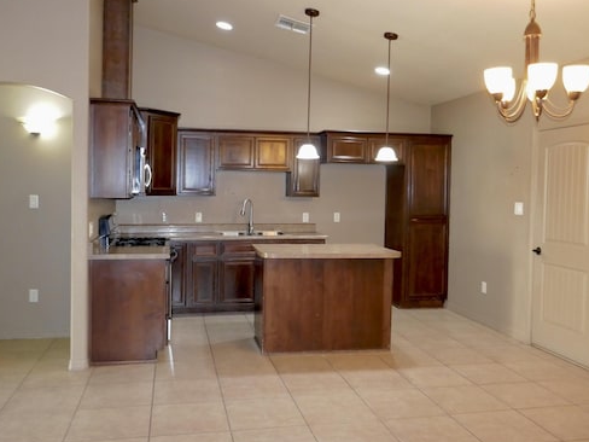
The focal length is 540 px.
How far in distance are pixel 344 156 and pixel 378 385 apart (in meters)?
3.30

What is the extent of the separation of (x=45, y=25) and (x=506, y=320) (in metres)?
5.18

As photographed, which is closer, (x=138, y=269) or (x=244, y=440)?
(x=244, y=440)

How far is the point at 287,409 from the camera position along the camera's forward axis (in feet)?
12.1

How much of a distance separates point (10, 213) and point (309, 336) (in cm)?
305

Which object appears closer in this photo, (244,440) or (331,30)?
(244,440)

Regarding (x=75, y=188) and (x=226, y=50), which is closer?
(x=75, y=188)

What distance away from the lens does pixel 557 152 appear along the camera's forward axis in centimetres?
504

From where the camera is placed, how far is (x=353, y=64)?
6.27 meters

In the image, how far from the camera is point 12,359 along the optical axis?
463 centimetres

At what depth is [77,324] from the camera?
14.3ft

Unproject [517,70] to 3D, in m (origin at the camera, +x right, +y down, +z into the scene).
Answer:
(2.18, -1.47, 5.29)

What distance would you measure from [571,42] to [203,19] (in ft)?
12.0

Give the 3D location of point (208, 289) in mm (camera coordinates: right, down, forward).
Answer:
(-1018, 803, 6424)

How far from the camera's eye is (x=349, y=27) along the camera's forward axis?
510 centimetres

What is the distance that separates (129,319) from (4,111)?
7.74ft

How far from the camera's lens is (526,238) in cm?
545

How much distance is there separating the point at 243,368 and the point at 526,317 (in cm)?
292

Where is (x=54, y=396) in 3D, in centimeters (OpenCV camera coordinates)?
(-168, 123, 384)

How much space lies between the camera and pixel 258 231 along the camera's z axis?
701 centimetres

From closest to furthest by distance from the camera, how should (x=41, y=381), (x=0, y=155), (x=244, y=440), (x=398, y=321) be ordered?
(x=244, y=440), (x=41, y=381), (x=0, y=155), (x=398, y=321)

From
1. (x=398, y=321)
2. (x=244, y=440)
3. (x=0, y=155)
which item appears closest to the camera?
(x=244, y=440)

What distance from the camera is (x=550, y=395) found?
13.3 ft
